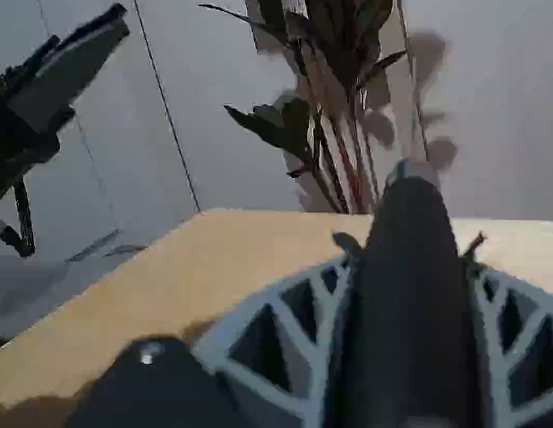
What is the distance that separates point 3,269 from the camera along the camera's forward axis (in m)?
2.349

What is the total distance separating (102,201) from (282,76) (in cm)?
146.4

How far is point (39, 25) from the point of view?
248.4 centimetres

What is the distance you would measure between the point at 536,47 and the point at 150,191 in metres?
1.965

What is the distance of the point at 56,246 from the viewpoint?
2.680 metres

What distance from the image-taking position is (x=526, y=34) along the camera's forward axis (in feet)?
4.620

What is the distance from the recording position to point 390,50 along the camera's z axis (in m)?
1.618

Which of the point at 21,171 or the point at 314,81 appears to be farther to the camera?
the point at 314,81

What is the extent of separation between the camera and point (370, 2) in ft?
4.564

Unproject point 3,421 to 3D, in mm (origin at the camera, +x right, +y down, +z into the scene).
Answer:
(-247, 188, 487)

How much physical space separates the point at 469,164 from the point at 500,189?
145mm

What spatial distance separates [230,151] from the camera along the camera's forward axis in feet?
7.967

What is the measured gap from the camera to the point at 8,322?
7.145 feet

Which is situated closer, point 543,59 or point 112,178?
point 543,59

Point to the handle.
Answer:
(410,297)

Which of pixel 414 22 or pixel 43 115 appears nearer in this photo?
pixel 43 115

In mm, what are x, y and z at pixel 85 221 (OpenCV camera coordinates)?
(-974, 47, 2806)

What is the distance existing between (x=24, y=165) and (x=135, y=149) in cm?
230.1
